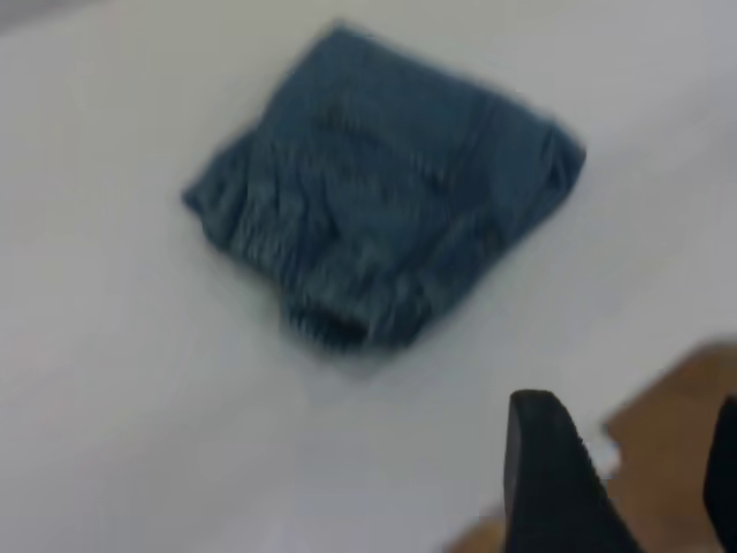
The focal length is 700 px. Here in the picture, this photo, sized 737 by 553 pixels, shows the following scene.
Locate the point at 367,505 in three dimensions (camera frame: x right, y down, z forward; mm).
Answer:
(-5, 130, 418)

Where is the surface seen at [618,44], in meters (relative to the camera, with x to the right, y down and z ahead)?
(0.231, -0.231, 0.680)

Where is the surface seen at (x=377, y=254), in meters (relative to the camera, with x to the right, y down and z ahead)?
(0.000, -0.022, 0.475)

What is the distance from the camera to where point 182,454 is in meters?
0.42

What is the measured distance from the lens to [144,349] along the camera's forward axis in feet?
1.50

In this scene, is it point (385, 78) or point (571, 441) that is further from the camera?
point (385, 78)

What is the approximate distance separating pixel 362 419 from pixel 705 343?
253 mm

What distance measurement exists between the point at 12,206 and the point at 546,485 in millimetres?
510

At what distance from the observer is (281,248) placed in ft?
1.59

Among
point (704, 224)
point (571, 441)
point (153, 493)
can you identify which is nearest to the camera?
point (571, 441)

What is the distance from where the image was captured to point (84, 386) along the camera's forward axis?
441 mm

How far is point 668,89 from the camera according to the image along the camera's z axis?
0.65 m

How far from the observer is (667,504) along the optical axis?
438 millimetres

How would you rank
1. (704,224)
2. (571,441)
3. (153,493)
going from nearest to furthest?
(571,441)
(153,493)
(704,224)

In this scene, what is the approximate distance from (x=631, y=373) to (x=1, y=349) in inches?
16.25

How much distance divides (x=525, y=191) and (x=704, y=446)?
0.21 metres

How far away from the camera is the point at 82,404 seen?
1.427 ft

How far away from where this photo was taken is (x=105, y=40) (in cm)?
61.2

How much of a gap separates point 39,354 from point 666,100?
55.2 cm

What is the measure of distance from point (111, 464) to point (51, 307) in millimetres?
120

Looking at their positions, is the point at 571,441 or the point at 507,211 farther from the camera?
the point at 507,211

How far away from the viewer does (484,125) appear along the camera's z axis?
21.67 inches

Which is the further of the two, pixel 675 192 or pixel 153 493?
pixel 675 192
